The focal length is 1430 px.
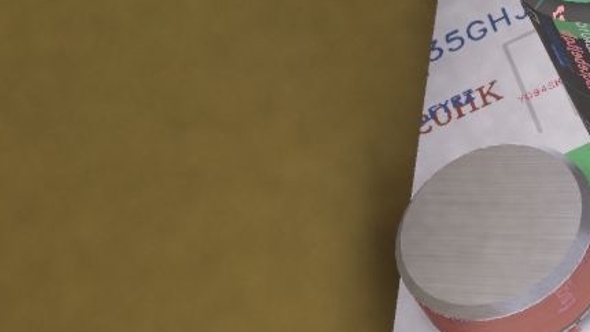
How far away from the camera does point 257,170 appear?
52.3 cm

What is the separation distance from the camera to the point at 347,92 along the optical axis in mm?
605

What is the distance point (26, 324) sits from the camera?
0.39 m

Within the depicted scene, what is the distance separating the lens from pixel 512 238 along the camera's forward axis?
0.57 metres

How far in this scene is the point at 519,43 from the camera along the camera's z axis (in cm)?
67.8
